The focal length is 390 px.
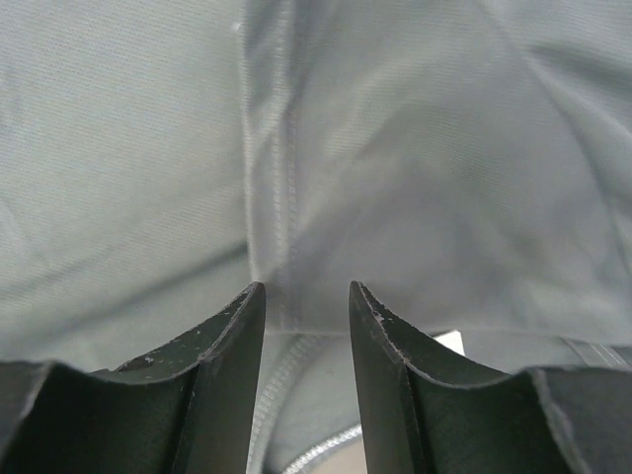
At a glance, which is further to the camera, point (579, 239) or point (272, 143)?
point (579, 239)

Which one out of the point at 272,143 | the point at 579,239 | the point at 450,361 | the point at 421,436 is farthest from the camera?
the point at 579,239

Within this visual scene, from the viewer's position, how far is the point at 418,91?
149mm

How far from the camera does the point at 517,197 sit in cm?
17.2

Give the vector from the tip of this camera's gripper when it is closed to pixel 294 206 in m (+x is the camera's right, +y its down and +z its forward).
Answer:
(-0.005, -0.034, 0.013)

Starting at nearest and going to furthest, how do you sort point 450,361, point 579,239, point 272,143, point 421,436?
point 421,436 → point 450,361 → point 272,143 → point 579,239

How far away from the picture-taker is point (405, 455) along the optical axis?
0.065m

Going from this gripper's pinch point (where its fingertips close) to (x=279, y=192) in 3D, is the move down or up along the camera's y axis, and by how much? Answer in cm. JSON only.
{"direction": "up", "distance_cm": 4.0}

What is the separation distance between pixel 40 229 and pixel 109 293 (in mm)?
37

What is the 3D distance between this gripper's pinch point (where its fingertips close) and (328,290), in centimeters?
3.0

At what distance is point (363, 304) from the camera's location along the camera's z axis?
0.391ft

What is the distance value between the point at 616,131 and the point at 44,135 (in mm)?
230

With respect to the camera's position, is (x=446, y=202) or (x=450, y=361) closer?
(x=450, y=361)

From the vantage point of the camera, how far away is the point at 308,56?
14.5cm

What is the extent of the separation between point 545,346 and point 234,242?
0.158m

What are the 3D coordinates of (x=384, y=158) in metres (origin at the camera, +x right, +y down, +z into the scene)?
(0.028, -0.034, 0.160)

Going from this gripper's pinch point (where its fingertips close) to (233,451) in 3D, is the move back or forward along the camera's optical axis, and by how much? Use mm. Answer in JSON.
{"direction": "back", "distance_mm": 60}

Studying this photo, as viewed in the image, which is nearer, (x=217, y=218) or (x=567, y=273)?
(x=217, y=218)

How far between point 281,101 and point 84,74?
0.072m

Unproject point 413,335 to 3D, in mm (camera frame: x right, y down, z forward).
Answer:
(24, 23, 95)

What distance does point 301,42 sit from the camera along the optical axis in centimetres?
14.2

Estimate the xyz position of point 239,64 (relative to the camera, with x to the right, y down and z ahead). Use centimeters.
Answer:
(-2.8, -6.3, 13.9)

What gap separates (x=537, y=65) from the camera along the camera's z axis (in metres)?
0.153

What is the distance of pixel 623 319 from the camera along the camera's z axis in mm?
180

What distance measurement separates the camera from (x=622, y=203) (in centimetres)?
17.2

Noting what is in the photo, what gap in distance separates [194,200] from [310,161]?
0.049 metres

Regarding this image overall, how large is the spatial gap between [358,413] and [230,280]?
0.295ft
